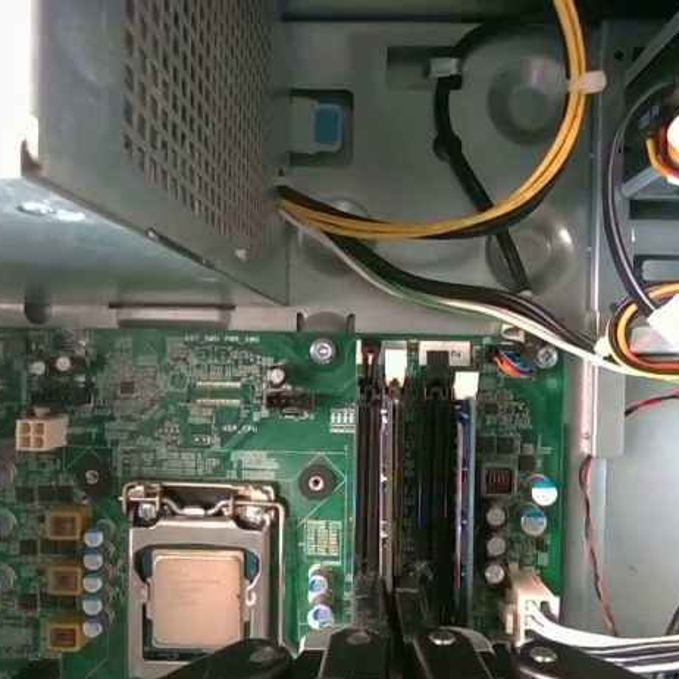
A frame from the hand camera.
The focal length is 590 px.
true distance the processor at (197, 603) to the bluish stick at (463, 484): 9 cm.
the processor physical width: 3 cm.
